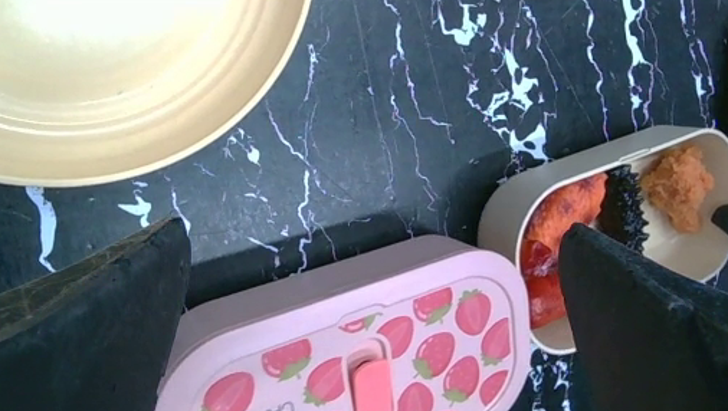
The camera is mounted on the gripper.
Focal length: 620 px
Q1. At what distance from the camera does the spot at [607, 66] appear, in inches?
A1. Roughly 15.2 in

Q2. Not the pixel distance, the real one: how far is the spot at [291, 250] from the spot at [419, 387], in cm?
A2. Roughly 9.1 cm

